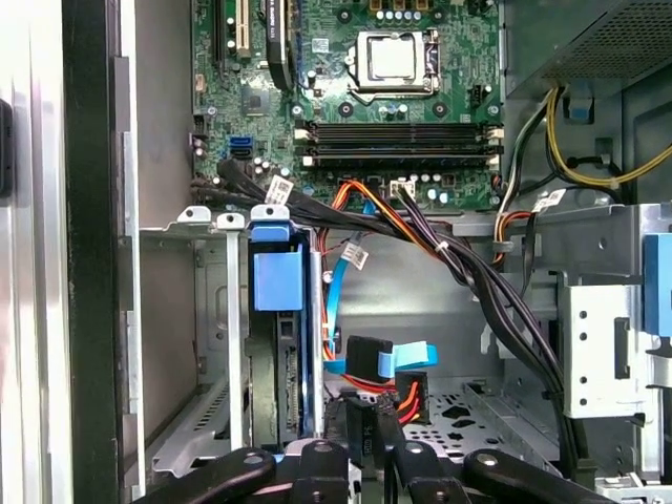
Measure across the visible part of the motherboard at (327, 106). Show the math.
True size ≈ 24.5 cm
Endpoints: (193, 106), (500, 106)
Size in pixels = 500 − 193 = 307 px
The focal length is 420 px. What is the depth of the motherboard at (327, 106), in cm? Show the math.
Distance from the camera = focal length × true size ÷ size in pixels = 420 × 24.5 ÷ 307 = 33.5 cm
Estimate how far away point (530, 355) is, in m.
0.224
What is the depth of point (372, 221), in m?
0.279
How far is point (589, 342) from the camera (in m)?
0.189
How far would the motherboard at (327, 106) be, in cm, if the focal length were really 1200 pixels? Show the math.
Distance from the camera = focal length × true size ÷ size in pixels = 1200 × 24.5 ÷ 307 = 95.8 cm
